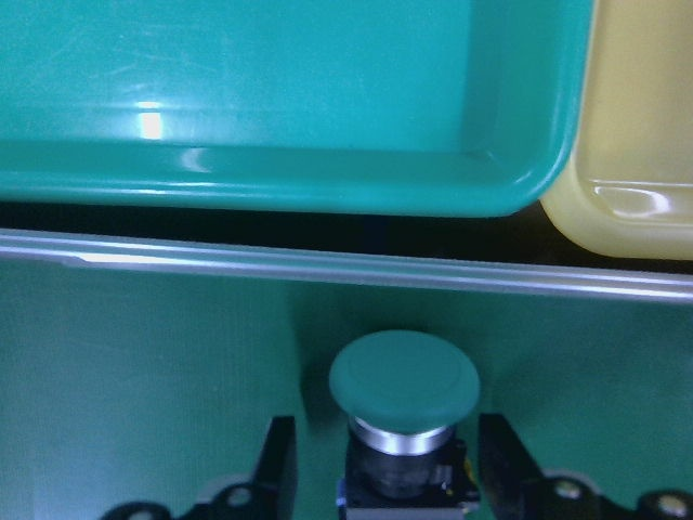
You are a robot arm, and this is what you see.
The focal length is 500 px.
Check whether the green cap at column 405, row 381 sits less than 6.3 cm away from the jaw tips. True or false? true
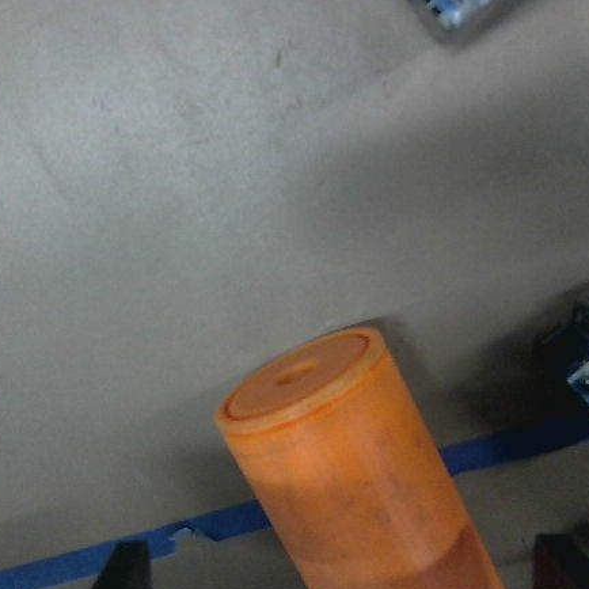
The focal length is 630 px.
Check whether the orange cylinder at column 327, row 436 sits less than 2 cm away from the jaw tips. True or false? false
